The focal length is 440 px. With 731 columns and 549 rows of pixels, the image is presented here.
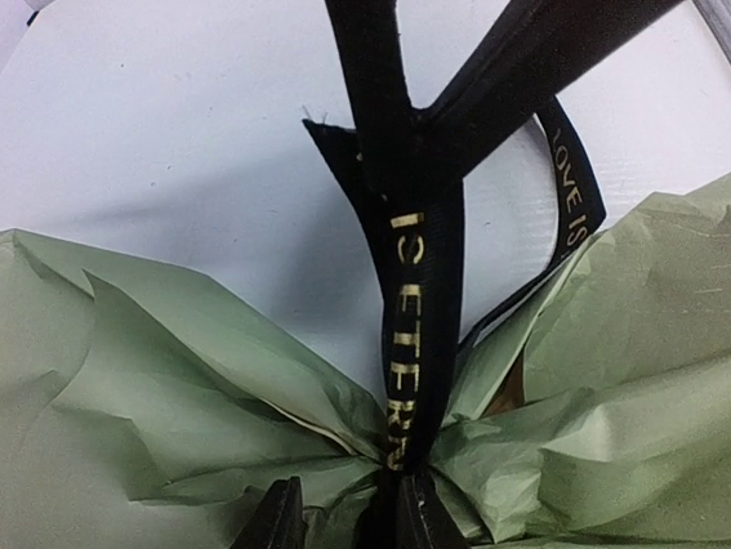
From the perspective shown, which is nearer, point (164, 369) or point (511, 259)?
point (164, 369)

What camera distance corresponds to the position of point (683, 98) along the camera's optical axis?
0.161 meters

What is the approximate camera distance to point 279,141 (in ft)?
0.681

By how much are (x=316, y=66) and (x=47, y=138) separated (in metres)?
0.243

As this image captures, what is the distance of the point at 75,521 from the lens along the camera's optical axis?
95mm

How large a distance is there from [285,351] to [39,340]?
0.098 meters

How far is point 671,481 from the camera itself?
0.094m

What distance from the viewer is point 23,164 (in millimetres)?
283

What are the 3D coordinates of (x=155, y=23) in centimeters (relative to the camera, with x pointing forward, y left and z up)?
(29.3, 17.2, 20.7)

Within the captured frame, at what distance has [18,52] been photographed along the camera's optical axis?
0.400 meters

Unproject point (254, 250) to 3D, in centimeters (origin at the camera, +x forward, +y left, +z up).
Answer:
(18.9, 4.9, 1.1)

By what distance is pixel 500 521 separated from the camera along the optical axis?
10.5 centimetres

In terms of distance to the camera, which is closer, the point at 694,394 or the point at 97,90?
the point at 694,394

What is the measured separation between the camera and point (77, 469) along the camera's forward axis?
0.341ft

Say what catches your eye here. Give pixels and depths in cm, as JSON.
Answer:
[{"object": "ribbon", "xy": [408, 346], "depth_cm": 9.3}]

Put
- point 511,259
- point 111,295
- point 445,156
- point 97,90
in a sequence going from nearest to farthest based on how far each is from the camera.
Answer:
point 445,156 → point 111,295 → point 511,259 → point 97,90
